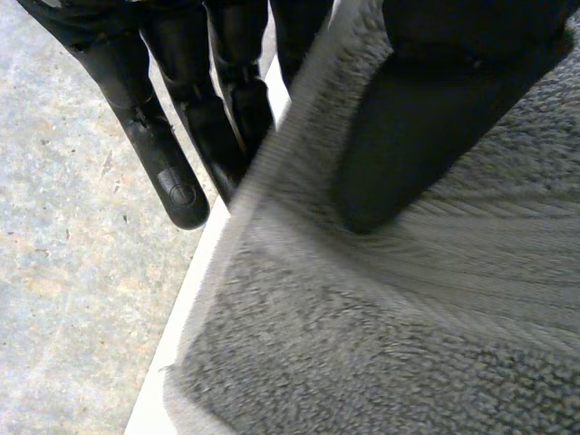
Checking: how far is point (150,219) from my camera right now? Approx. 0.465m
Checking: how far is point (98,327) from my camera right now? Approx. 0.444m
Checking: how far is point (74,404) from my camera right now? Approx. 0.438m
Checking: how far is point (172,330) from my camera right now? Approx. 0.450m
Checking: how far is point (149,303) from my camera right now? Approx. 0.470m
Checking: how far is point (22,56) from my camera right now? Approx. 0.393m
